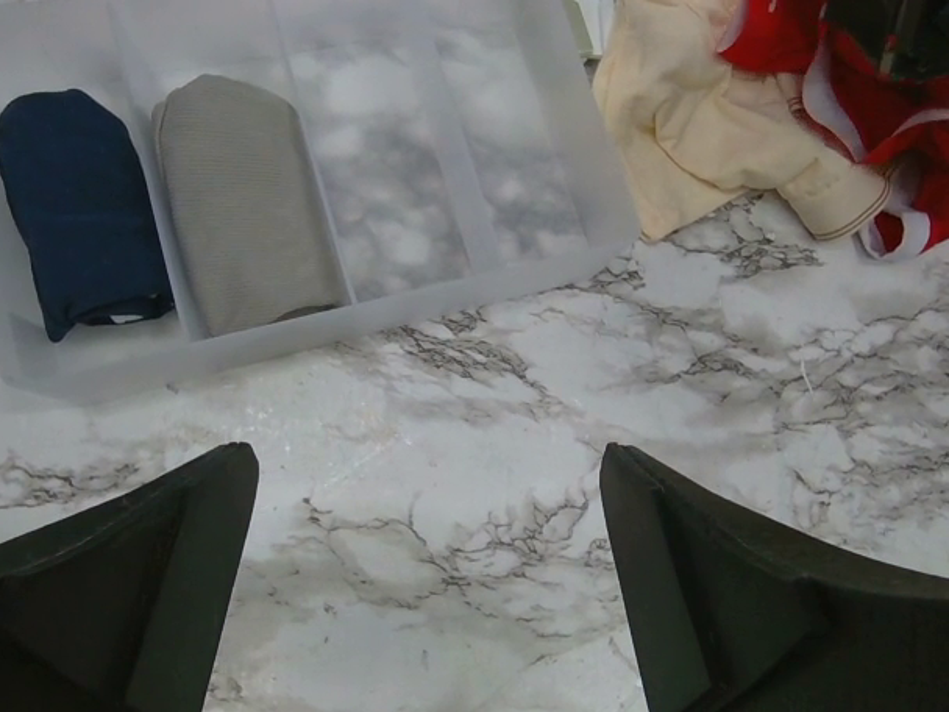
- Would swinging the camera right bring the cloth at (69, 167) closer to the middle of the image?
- No.
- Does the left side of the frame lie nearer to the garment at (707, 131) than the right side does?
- No.
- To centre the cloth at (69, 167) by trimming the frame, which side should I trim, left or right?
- Right.
